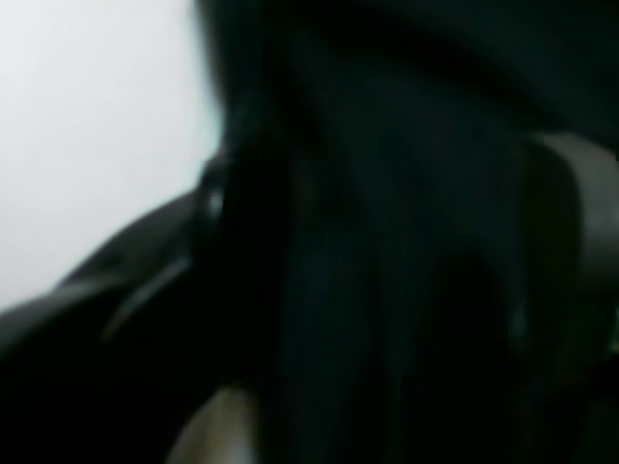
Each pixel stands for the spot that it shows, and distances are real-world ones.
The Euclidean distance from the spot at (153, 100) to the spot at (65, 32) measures 2.3 centimeters.
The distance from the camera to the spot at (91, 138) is 14.4 centimeters.
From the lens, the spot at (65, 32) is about 14.7 centimeters away.
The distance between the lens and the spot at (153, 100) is 15.1 centimeters.
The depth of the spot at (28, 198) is 13.7 centimeters.
